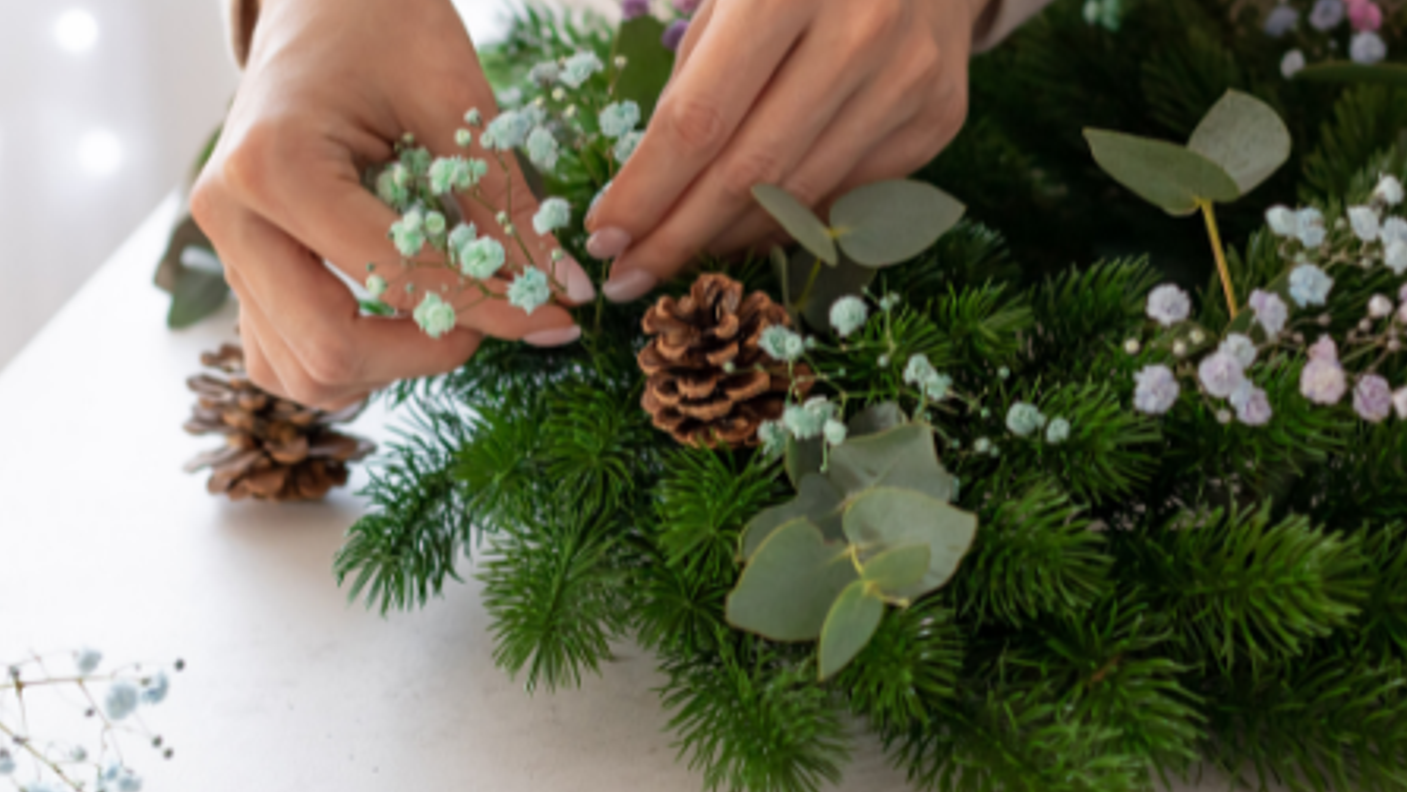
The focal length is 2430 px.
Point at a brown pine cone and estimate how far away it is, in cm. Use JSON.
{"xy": [266, 437], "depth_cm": 72.4}
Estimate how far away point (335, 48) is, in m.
0.634
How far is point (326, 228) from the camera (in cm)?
60.6
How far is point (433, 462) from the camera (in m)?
0.652
